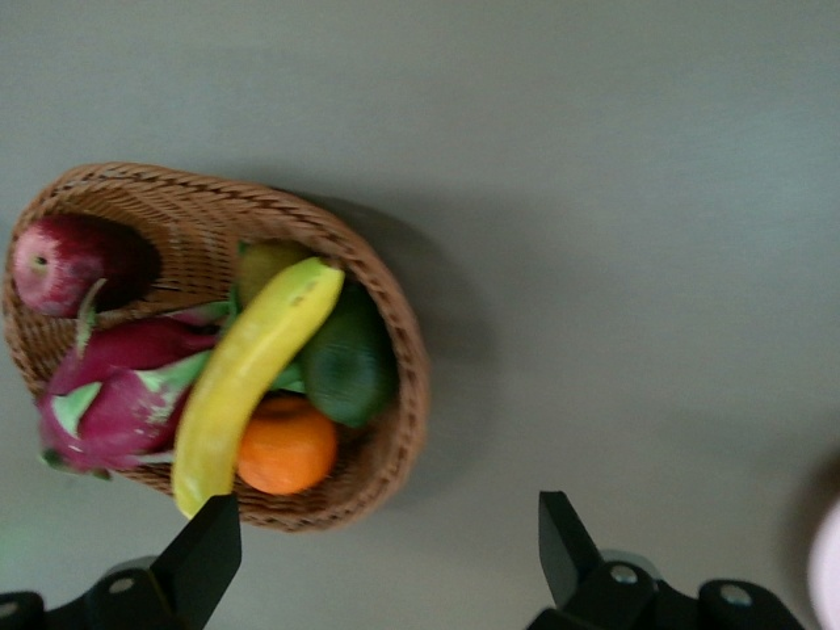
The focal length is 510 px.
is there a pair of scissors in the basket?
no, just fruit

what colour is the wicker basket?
the wicker basket is brown.

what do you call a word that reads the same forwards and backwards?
it's called a palindrome.

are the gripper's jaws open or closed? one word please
open

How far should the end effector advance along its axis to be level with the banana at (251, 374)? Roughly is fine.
Around 150 mm to go.

